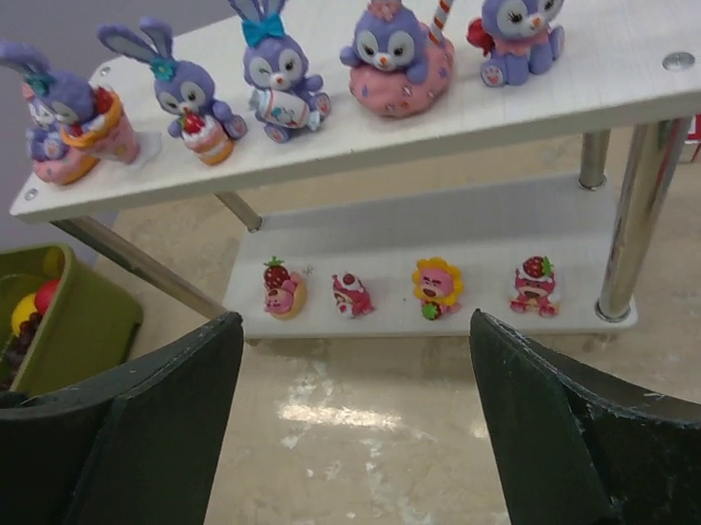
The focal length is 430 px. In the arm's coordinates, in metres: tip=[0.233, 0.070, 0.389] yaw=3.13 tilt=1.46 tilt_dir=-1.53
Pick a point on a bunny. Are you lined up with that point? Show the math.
Bunny: at (183, 86)
Spot straight below the gripper: (497, 469)
Offset right in the picture ≈ -0.105 m
Offset up in the picture ≈ 0.164 m
Picture right, in the arm's axes = (cos(yaw), sin(yaw)) = (cos(3.13), sin(3.13)) = (-1.000, 0.012)
Picture up, in the arm's axes = (-sin(yaw), cos(yaw)) = (-0.012, -1.000)
Move = offset right * picture right + offset up * picture up = -0.105 * (-1.000, 0.012) + 0.164 * (-0.012, -1.000) = (0.103, -0.165) m
New position = tip + move = (0.233, 0.070) + (0.103, -0.165) = (0.336, -0.095) m
Length of the move = sqrt(0.103^2 + (-0.165)^2) = 0.195 m
Lined up (within 0.02 m)? 0.195 >= 0.02, so no
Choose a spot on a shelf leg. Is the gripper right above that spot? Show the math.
Shelf leg: at (655, 144)
Spot straight below the gripper: (497, 469)
Offset right in the picture ≈ 0.138 m
Offset up in the picture ≈ 0.111 m
Picture right, in the arm's axes = (cos(yaw), sin(yaw)) = (cos(3.13), sin(3.13)) = (-1.000, 0.012)
Picture up, in the arm's axes = (-sin(yaw), cos(yaw)) = (-0.012, -1.000)
Move = offset right * picture right + offset up * picture up = 0.138 * (-1.000, 0.012) + 0.111 * (-0.012, -1.000) = (-0.139, -0.109) m
New position = tip + move = (0.233, 0.070) + (-0.139, -0.109) = (0.094, -0.039) m
Length of the move = sqrt((-0.139)^2 + (-0.109)^2) = 0.177 m
Lined up (within 0.02 m)? 0.177 >= 0.02, so no
